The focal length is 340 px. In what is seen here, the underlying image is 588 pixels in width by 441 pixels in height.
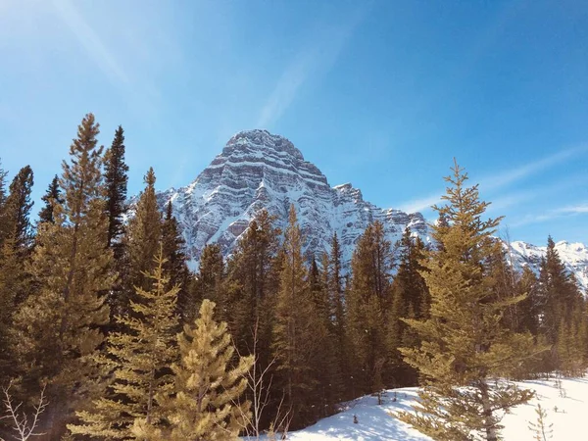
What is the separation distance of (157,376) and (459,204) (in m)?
18.2

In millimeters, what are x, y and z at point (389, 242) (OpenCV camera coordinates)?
(10823, 2498, 38594)

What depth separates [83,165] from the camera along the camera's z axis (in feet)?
59.2

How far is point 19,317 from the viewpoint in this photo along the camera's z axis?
14.8m

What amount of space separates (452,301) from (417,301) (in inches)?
1066

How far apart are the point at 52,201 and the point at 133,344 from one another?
31.7 feet

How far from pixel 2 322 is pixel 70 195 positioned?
680cm

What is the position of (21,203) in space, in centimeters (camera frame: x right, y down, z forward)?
(-2531, -159, 3159)

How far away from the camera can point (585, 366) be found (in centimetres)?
4572

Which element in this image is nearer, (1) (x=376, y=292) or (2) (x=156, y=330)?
(2) (x=156, y=330)

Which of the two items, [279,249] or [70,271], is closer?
[70,271]

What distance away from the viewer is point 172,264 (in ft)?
93.2

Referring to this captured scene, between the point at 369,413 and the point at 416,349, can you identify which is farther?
the point at 369,413

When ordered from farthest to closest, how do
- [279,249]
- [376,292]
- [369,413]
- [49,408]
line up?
[376,292], [279,249], [369,413], [49,408]

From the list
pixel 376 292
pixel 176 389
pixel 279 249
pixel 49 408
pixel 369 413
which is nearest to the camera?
pixel 176 389

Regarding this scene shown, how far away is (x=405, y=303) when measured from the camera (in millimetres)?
36531

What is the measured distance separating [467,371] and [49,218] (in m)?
35.8

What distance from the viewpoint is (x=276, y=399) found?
21906mm

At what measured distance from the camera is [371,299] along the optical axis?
28078 mm

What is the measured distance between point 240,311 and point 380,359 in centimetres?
1191

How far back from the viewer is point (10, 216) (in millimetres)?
20672

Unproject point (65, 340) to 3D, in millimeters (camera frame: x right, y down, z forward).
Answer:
(-10116, 5307, 15062)

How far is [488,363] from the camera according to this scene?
404 inches
